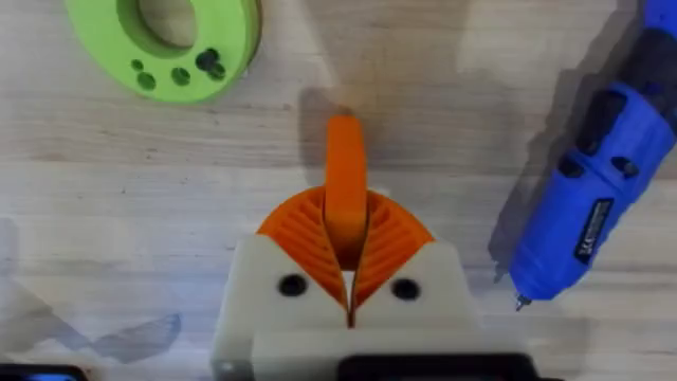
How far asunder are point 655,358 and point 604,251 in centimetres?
17.6

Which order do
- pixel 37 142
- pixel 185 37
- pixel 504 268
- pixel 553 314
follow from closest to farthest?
1. pixel 185 37
2. pixel 37 142
3. pixel 504 268
4. pixel 553 314

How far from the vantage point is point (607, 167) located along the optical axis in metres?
0.211

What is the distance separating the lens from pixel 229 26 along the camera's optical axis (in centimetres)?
18.5

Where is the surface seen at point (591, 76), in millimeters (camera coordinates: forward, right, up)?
(220, 141, 61)

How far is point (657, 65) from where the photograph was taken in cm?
18.5

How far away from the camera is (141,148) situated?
0.814 ft

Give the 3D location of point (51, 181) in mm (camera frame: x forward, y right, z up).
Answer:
(263, -199, 2)

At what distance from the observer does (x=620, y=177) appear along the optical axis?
21.2cm

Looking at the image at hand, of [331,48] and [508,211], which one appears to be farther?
[508,211]

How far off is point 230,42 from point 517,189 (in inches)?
8.07

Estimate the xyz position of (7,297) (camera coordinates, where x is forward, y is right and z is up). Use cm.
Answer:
(33.2, -28.8, -9.8)

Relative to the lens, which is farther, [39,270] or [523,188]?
[39,270]

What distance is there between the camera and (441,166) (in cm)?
25.6

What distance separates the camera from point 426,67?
21.7cm

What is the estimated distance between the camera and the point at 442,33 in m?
0.207

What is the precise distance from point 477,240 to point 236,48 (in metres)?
0.215

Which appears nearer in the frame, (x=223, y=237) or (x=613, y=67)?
(x=613, y=67)

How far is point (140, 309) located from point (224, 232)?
12.8 cm

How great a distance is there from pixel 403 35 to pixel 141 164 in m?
0.185

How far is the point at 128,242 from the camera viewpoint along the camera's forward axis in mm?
295

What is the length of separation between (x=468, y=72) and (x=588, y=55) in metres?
0.066

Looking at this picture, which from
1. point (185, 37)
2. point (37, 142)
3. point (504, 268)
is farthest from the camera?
point (504, 268)
